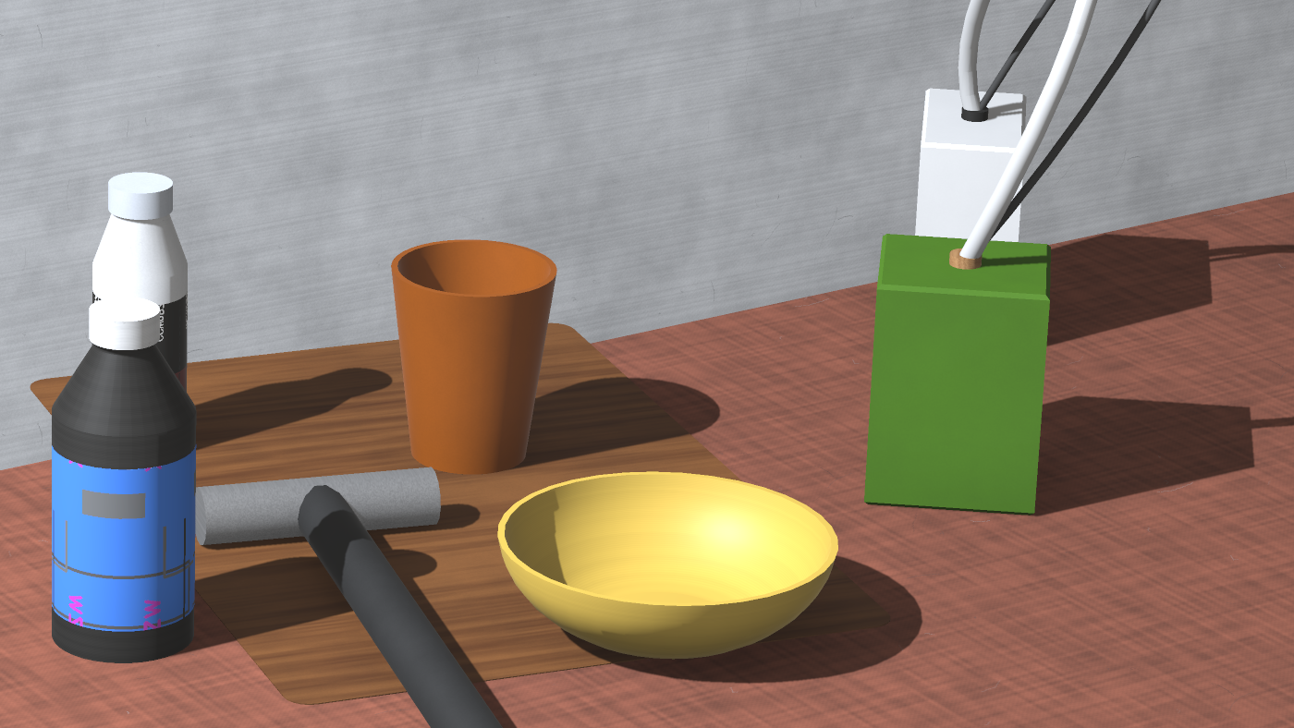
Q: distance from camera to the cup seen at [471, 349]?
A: Depth: 2.45 metres.
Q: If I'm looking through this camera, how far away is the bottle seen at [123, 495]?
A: Roughly 2.24 metres from the viewpoint.
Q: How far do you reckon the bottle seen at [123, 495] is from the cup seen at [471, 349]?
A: 0.26 metres
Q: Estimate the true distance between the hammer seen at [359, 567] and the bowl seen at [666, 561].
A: 0.15 metres or so.
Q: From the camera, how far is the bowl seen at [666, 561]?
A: The bowl seen at [666, 561] sits about 2.36 metres away.
